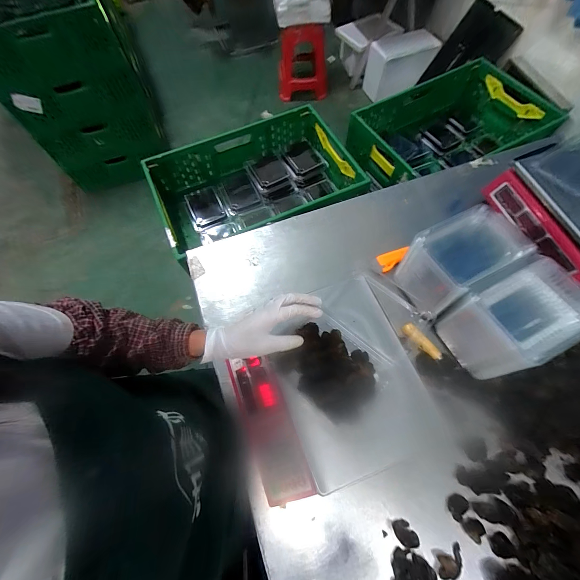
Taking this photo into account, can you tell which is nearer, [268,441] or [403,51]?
[268,441]

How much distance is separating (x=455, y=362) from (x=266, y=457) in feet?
1.361

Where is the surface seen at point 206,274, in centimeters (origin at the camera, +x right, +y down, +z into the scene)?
(-20.0, -3.6, 66.2)

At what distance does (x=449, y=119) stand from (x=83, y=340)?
1.451 metres

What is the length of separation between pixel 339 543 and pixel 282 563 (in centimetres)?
9.8

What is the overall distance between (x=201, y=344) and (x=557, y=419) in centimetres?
61.0

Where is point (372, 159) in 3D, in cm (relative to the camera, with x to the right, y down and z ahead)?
(28.0, -44.0, 93.3)

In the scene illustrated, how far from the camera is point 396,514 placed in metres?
0.466

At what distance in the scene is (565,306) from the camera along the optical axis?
0.460 metres

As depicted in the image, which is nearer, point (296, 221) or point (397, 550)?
point (397, 550)

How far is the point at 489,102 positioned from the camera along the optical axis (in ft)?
3.423

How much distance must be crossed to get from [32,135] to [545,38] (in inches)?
111.74

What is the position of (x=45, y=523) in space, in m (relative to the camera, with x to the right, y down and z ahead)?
(-0.153, 0.146, 0.173)

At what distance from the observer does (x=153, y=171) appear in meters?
0.913

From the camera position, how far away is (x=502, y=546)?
1.457 ft

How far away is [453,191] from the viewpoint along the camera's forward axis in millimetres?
717

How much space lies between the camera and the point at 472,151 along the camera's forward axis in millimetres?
1072

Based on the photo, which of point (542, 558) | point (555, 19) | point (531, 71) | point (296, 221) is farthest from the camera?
point (531, 71)

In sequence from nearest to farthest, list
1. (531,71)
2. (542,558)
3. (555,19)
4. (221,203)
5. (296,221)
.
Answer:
(542,558), (296,221), (221,203), (555,19), (531,71)

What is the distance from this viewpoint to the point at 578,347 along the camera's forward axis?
0.554 meters

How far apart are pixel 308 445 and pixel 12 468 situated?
358mm

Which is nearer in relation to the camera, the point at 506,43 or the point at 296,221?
the point at 296,221

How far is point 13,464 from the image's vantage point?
17.6cm
